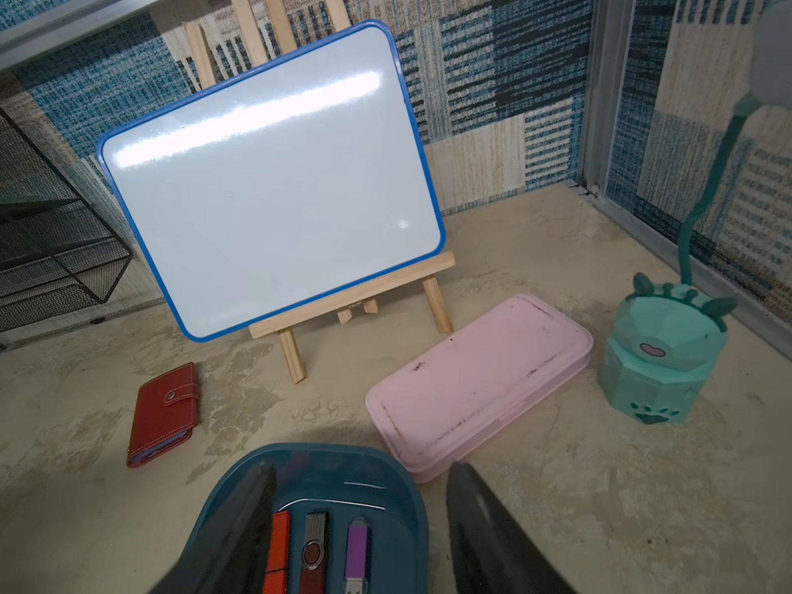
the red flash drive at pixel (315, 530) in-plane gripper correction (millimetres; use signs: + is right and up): -38, -188
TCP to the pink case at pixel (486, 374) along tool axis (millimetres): 175
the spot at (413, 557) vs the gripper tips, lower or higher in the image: lower
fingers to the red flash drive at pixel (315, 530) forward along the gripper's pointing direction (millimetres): 96
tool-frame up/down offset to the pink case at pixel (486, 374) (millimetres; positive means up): -105
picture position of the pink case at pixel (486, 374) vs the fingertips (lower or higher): higher
